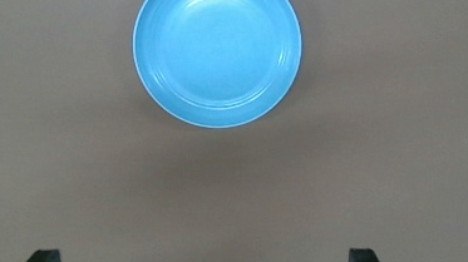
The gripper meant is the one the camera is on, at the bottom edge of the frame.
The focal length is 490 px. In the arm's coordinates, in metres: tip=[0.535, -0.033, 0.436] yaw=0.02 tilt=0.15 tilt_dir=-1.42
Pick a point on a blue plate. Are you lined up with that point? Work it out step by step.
Blue plate: pixel (217, 45)
Going straight down, the gripper lands at: (221, 44)
Error right in the image ≈ -0.005 m
Error up in the image ≈ -0.002 m
Image right, in the arm's axes = (cos(yaw), sin(yaw)) = (cos(0.02), sin(0.02)) = (1.000, 0.020)
Image up, in the arm's axes = (-sin(yaw), cos(yaw)) = (-0.020, 1.000)
Move = error right × image right + error up × image up = -0.005 × (1.000, 0.020) + (-0.002) × (-0.020, 1.000) = (-0.005, -0.002) m
Target = tip + move = (0.535, -0.033) + (-0.005, -0.002) = (0.530, -0.035) m
Length of the move = √((-0.005)² + (-0.002)²) = 0.005 m
Lined up (within 0.02 m)? 0.005 < 0.02, so yes
